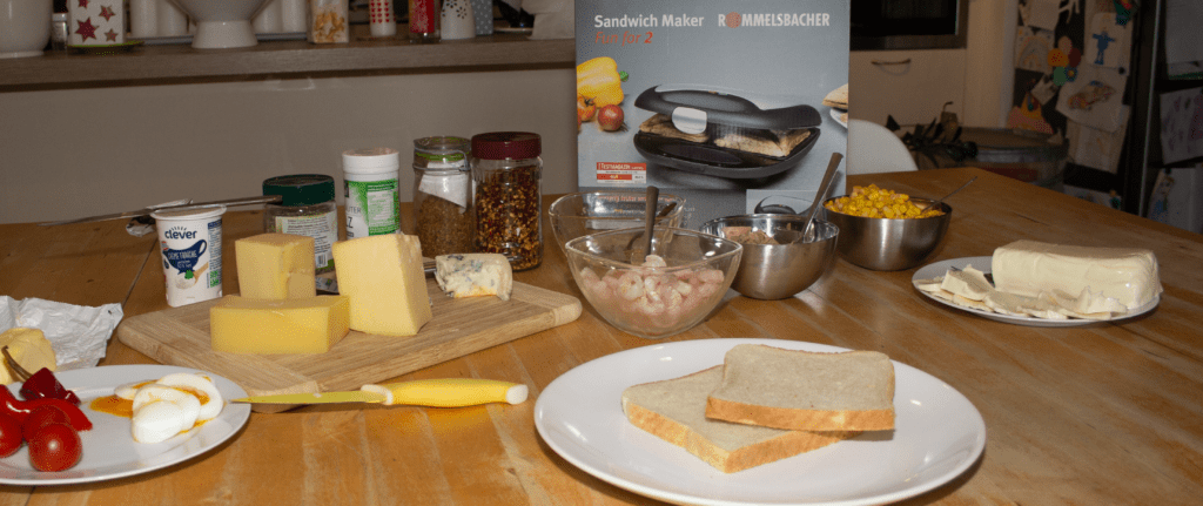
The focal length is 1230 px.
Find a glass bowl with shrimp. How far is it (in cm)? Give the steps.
Position in the image: (653, 276)
Opposite edges: (572, 275), (734, 277)
Span in pixels = √((734 - 572)² + (277 - 275)²) = 162 px
Physical span ≈ 12.2 cm
Distance = focal length · physical span / span in pixels = 1230 · 12.2 / 162 = 92.6 cm
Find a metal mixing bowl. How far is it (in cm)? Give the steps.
Position in the image: (779, 257)
Opposite edges: (701, 230), (834, 257)
Span in pixels = √((834 - 701)² + (257 - 230)²) = 136 px
Physical span ≈ 11.1 cm
Distance = focal length · physical span / span in pixels = 1230 · 11.1 / 136 = 100.4 cm
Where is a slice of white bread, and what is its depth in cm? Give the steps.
Position in the image: (711, 436)
Opposite edges: (622, 397), (858, 433)
Span in pixels = √((858 - 622)² + (433 - 397)²) = 239 px
Physical span ≈ 14.4 cm
Distance = focal length · physical span / span in pixels = 1230 · 14.4 / 239 = 74.1 cm
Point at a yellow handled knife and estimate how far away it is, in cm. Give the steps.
Position in the image: (411, 395)
Opposite edges: (234, 399), (528, 390)
Span in pixels = √((528 - 234)² + (399 - 390)²) = 294 px
Physical span ≈ 19.2 cm
Distance = focal length · physical span / span in pixels = 1230 · 19.2 / 294 = 80.3 cm
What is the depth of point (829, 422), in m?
0.74
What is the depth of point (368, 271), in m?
0.91
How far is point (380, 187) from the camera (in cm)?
106.3
